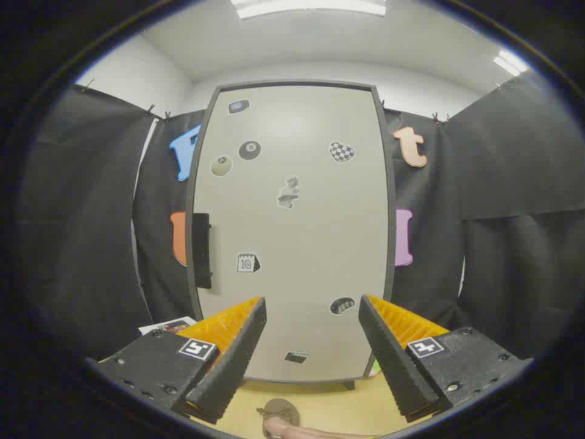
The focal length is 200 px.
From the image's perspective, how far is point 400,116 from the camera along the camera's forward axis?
2.792 ft

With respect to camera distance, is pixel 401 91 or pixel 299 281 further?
pixel 401 91

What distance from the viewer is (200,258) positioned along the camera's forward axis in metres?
0.307

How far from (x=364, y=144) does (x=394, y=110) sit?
2.890 feet

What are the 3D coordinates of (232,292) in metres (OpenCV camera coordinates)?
(-0.110, 0.150, 0.327)

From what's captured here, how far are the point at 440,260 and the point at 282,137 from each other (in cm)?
96.9

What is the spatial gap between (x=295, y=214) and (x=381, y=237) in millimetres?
154

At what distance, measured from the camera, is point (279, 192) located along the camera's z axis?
0.330m

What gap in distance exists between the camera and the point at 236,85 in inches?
14.06

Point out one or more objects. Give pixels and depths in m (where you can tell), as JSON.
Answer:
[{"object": "printed sheet", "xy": [170, 325], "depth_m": 0.570}, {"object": "shoe cabinet", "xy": [301, 202], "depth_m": 0.328}, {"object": "yellow floor", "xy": [331, 402]}]

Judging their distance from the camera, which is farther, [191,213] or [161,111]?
[161,111]

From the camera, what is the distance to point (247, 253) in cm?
32.8

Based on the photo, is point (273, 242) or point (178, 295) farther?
point (178, 295)

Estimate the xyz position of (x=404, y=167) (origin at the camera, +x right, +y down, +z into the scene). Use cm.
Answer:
(53.3, -29.3, 82.9)

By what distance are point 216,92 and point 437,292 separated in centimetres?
129.2

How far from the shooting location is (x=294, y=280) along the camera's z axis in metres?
0.325

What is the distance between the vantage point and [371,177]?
324 millimetres

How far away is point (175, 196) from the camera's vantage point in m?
0.874
